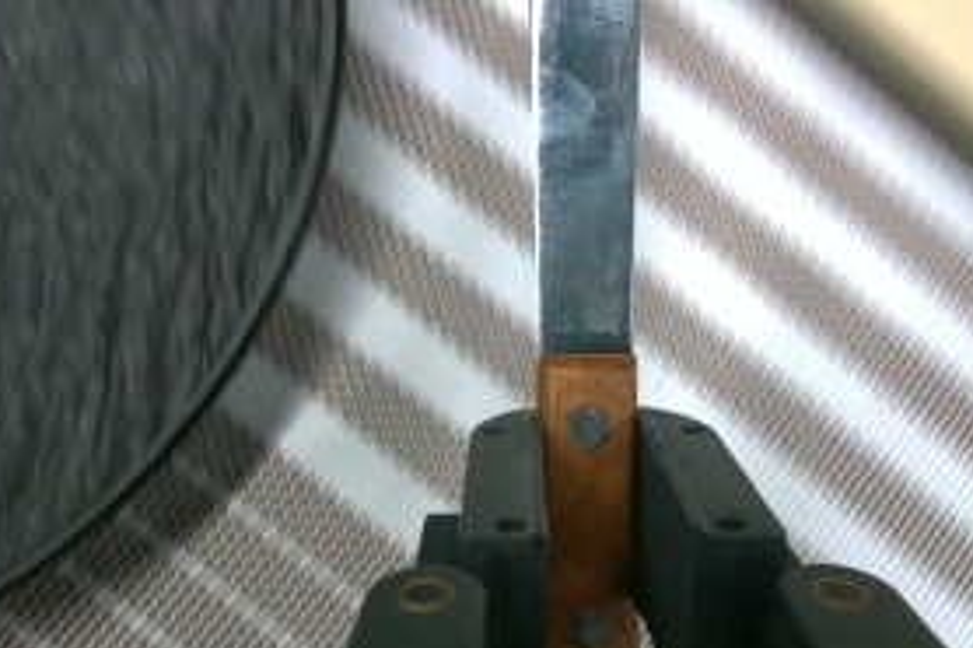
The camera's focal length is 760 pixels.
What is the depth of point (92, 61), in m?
0.140
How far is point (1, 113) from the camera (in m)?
0.138
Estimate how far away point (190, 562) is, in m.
0.143
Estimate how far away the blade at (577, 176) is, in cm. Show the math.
True size ~ 1.1 cm
Edge pixels: (540, 176), (631, 176)
Size in the image = 631 - 540 = 91 px
Depth = focal length * true size / size in the image = 760 * 1.1 / 91 = 9.2 cm
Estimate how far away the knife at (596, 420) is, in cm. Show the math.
True size ~ 1.2 cm
Edge pixels: (540, 420), (631, 420)
Size in the image = 631 - 540 = 91 px
Depth = focal length * true size / size in the image = 760 * 1.2 / 91 = 10.0 cm
